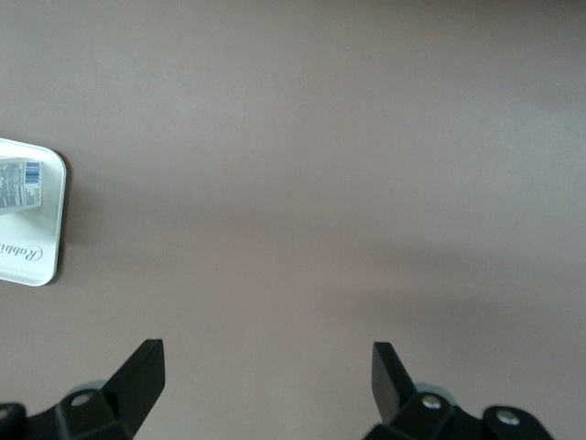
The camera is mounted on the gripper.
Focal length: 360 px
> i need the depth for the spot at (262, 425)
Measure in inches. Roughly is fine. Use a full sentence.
The spot at (262, 425) lies at roughly 24 in from the camera.
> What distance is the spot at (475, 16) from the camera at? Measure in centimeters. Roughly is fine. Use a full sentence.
The spot at (475, 16) has a depth from the camera of 48 cm.
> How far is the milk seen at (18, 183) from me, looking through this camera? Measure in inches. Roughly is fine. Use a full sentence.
The range from the camera to the milk seen at (18, 183) is 20 in.
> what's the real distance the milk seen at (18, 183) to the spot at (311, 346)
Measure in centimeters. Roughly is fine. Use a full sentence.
In the real scene, the milk seen at (18, 183) and the spot at (311, 346) are separated by 49 cm, point to point.
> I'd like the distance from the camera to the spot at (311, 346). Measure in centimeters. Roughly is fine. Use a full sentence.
Seen from the camera, the spot at (311, 346) lies at a depth of 57 cm.
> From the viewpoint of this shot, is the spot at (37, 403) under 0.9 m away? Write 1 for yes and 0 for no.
1
